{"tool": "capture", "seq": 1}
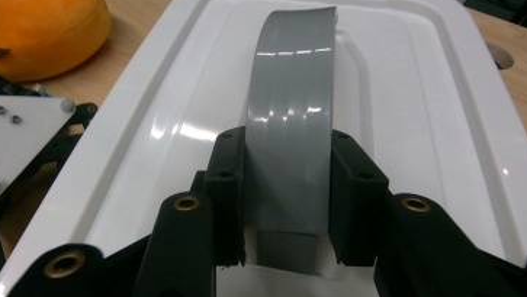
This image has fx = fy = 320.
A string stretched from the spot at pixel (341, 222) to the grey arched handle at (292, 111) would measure 1.3 inches.
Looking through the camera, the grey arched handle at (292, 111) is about 3.7 inches away.
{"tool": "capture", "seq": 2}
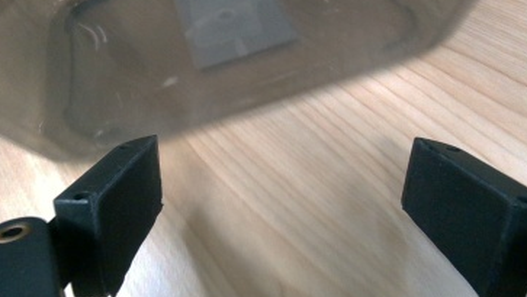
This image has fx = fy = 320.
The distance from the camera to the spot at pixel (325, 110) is 5.2 inches.
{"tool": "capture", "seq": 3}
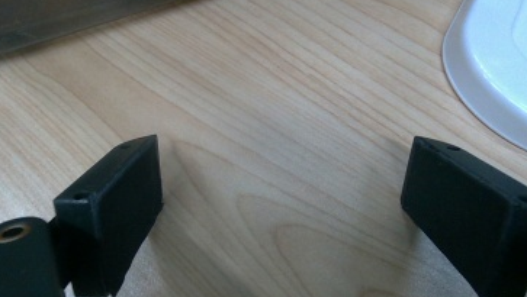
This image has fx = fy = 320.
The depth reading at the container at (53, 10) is 4.7 inches.
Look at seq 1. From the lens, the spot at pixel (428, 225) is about 2.5 inches away.
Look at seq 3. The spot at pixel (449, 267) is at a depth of 3.8 inches.
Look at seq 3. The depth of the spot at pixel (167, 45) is 5.2 inches.
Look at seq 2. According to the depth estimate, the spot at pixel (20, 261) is 1.9 inches from the camera.
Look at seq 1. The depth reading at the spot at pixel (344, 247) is 3.0 inches.
